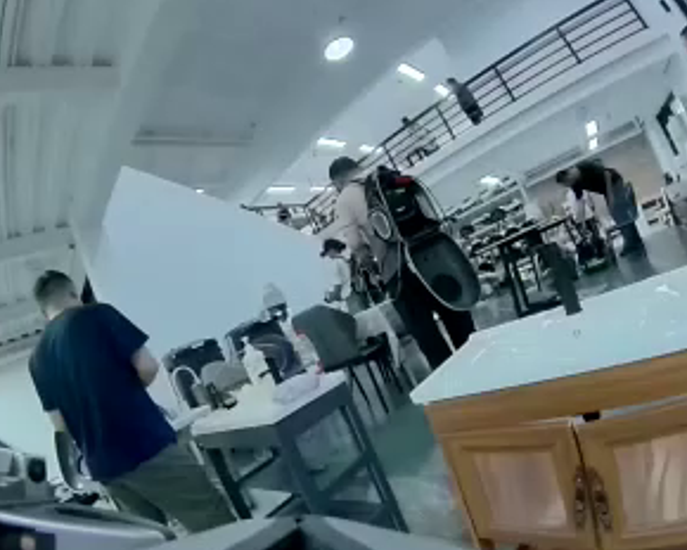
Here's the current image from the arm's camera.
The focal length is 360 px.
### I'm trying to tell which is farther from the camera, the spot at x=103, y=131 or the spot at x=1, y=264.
the spot at x=1, y=264

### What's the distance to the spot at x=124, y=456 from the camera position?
1.03 m

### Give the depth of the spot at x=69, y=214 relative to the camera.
2.78 m

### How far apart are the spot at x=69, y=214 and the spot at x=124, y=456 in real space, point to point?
2.73 m

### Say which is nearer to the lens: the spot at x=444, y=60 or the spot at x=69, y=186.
the spot at x=69, y=186

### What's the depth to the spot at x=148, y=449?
1.08 m

